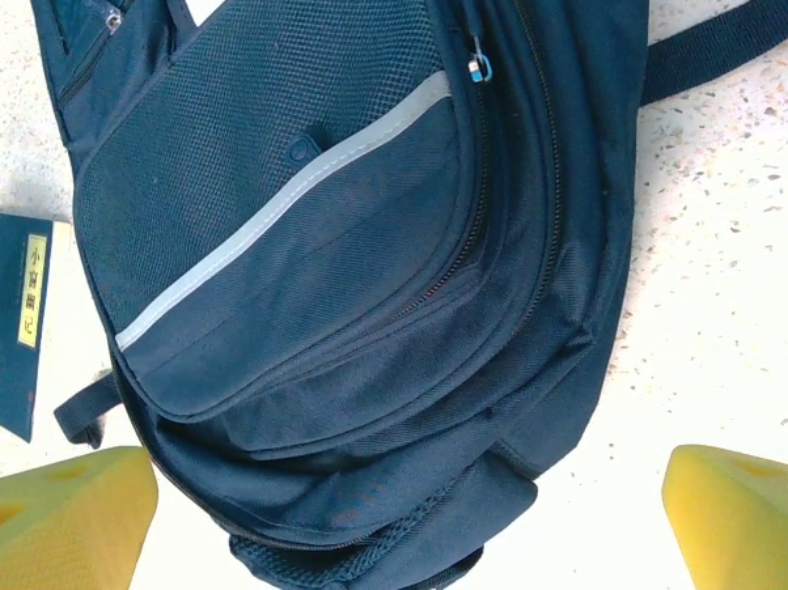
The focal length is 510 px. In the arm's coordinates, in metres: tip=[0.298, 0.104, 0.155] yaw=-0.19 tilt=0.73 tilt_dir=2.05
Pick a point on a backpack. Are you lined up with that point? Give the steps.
Backpack: at (346, 251)
Where the gripper would land, going straight down: (541, 404)
Gap right in the image ≈ -0.060 m
Gap up in the image ≈ 0.054 m
Image right, in the arm's axes = (cos(yaw), sin(yaw)) = (cos(-0.19), sin(-0.19)) = (0.982, -0.189)
Image up, in the arm's axes = (-sin(yaw), cos(yaw)) = (0.189, 0.982)
Move = gap right × image right + gap up × image up = -0.060 × (0.982, -0.189) + 0.054 × (0.189, 0.982) = (-0.049, 0.064) m
Target = tip + move = (0.298, 0.104) + (-0.049, 0.064) = (0.249, 0.168) m
Length of the move = √((-0.049)² + 0.064²) = 0.081 m
Lined up (within 0.02 m)? 0.081 ≥ 0.02, so no
